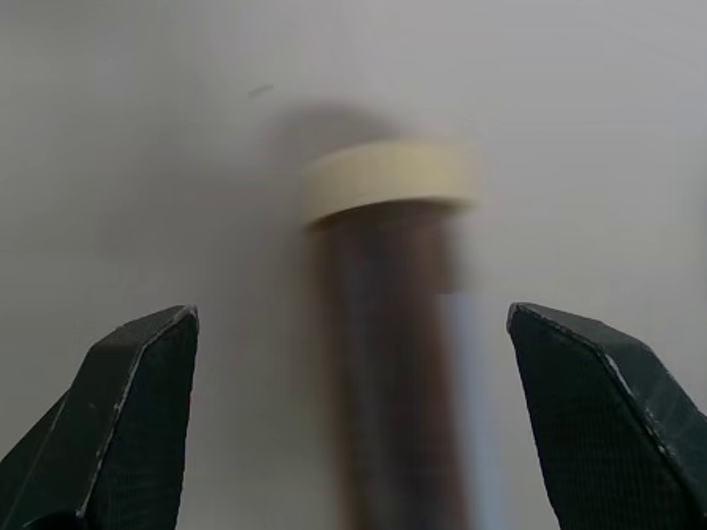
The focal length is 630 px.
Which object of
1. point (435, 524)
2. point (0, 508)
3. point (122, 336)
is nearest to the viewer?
point (0, 508)

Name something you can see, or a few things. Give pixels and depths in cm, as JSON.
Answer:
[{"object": "tube", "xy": [402, 413], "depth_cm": 12.9}]

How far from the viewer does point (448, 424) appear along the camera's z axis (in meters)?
0.13

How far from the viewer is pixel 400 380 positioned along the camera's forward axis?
0.13 m

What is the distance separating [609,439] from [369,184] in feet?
0.24

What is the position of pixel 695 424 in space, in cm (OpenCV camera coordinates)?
(3.6, 1.7, 6.9)

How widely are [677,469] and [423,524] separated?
0.07 metres

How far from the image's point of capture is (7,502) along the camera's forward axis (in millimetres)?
58

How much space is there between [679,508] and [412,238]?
0.08m

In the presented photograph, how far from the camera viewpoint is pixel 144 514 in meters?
0.07

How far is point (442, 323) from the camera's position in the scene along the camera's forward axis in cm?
13.5

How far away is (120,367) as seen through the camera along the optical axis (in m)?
0.07

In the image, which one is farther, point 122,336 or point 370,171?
point 370,171

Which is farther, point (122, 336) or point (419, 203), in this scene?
point (419, 203)

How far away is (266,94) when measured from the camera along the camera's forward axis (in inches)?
5.84

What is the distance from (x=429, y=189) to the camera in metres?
0.13

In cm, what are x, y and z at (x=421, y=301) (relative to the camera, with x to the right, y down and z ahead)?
(1.4, 0.8, 13.2)
